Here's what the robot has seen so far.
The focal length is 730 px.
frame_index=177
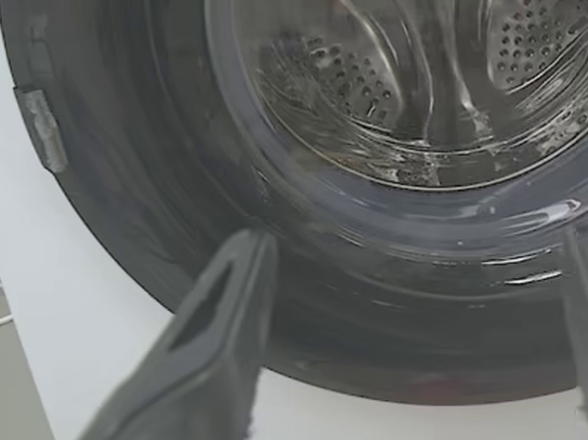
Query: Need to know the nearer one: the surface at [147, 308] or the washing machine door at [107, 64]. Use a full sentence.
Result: Comparing the surface at [147, 308] with the washing machine door at [107, 64], the nearer to the camera is the washing machine door at [107, 64].
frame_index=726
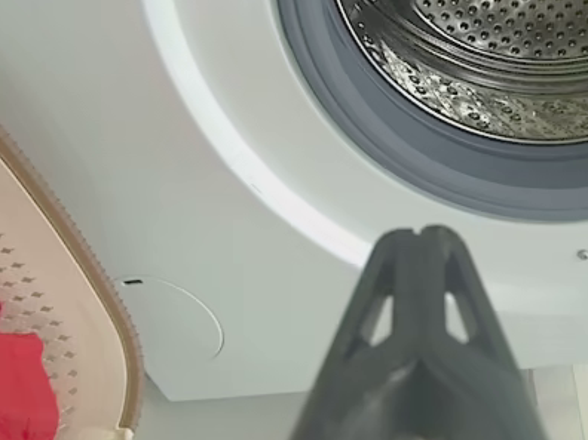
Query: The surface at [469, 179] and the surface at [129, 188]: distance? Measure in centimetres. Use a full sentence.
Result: The 3D distance between the surface at [469, 179] and the surface at [129, 188] comes to 25.9 centimeters.
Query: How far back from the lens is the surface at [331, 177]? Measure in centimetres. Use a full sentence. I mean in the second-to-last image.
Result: The camera sees the surface at [331, 177] at a depth of 49.4 centimeters.
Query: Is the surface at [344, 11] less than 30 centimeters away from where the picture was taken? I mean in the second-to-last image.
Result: Nope.
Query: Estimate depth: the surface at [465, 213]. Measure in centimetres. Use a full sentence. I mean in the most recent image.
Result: In camera coordinates, the surface at [465, 213] has a depth of 53.0 centimeters.
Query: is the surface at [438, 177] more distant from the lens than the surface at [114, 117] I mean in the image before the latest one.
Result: Yep.
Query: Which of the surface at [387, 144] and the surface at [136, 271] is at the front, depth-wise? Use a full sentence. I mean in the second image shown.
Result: In the comparison between the surface at [387, 144] and the surface at [136, 271], the closer to the camera is the surface at [387, 144].
